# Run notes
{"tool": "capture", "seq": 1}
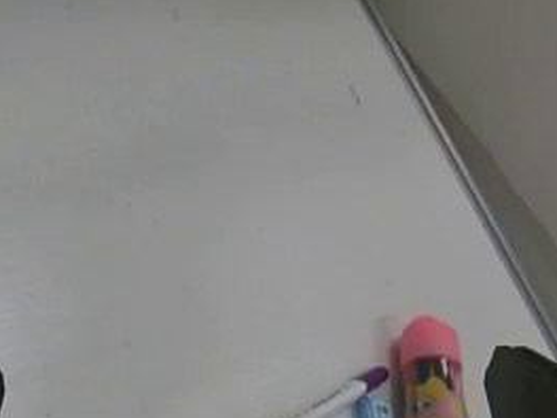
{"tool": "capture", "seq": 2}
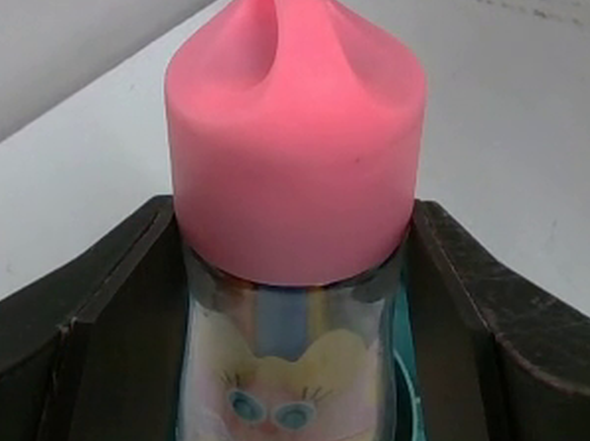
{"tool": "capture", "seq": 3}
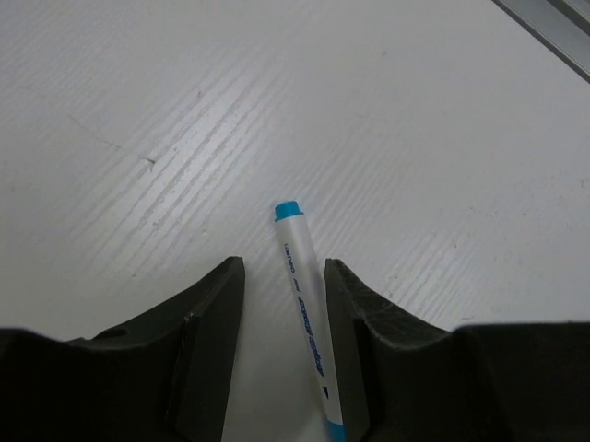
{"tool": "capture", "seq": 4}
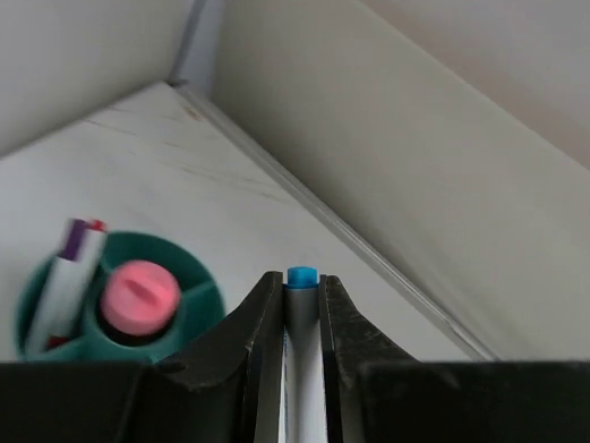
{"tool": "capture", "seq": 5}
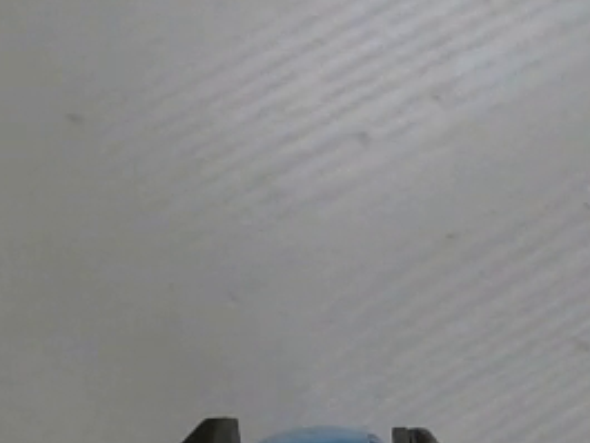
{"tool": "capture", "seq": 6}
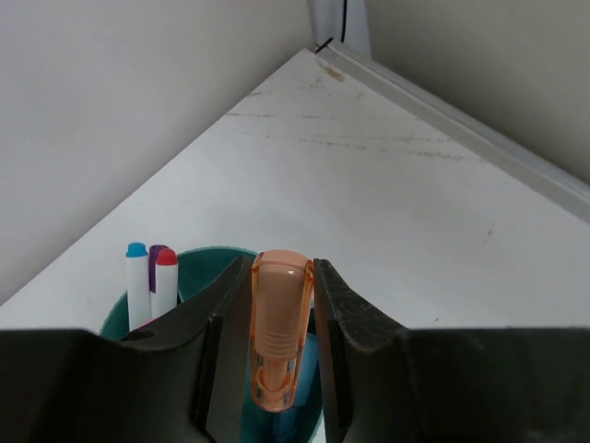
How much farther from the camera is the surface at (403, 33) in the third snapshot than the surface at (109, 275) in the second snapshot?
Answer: 70 millimetres.
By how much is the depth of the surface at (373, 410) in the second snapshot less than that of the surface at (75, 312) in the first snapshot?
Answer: 266 millimetres.
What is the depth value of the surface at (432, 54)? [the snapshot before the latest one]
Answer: Approximately 195 millimetres.
